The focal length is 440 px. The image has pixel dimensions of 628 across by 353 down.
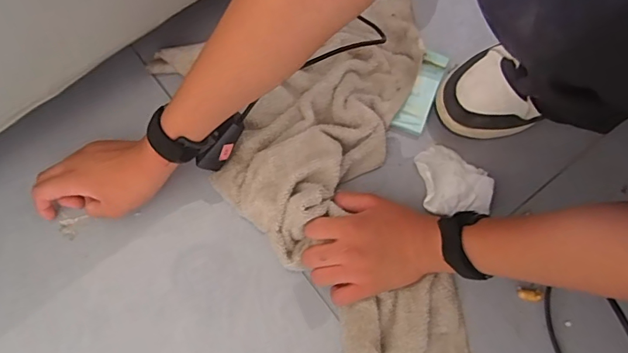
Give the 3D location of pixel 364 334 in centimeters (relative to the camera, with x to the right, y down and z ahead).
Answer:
(5.2, 16.1, 45.4)

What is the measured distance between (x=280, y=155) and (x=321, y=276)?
0.139 metres

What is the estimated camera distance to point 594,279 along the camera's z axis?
1.011 ft

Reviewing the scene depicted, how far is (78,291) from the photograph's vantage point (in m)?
0.488

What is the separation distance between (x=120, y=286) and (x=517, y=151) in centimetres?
50.6

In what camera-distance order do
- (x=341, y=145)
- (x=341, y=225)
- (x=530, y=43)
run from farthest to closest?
(x=341, y=145) → (x=341, y=225) → (x=530, y=43)

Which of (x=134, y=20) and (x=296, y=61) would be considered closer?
(x=296, y=61)

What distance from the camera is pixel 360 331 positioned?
45.6cm

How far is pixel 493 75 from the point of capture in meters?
0.503

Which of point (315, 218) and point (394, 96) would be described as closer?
point (315, 218)

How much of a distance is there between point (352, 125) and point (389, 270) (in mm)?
171

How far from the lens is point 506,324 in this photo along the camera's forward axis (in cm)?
49.4

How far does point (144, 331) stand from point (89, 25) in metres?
0.319

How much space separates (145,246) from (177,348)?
4.65 inches

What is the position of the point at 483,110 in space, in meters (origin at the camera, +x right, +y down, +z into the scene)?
(0.190, -0.074, 0.496)

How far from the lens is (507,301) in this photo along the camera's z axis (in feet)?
1.638

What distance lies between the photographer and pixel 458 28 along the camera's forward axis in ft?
1.941

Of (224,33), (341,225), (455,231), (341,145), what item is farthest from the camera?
(341,145)

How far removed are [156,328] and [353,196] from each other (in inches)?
10.05

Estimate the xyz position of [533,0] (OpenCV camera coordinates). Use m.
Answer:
(0.072, -0.058, 0.146)

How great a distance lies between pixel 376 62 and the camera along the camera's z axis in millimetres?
547

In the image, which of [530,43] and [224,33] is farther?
[224,33]

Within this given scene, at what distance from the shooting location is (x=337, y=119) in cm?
52.0
